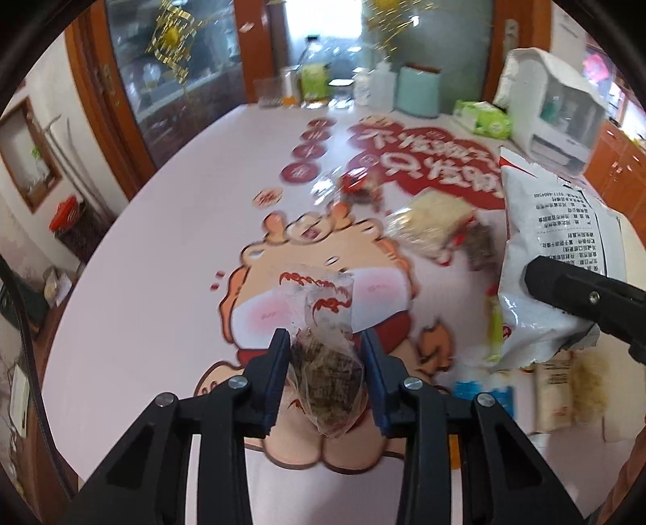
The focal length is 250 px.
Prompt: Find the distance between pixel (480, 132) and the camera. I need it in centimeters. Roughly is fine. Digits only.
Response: 44

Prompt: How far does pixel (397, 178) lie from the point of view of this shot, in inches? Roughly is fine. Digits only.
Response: 13

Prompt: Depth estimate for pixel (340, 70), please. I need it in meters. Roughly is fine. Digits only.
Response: 0.47

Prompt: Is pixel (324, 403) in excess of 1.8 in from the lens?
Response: yes

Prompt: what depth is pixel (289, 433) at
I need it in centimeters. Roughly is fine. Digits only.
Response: 15

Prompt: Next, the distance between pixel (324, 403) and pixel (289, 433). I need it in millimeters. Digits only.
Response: 80

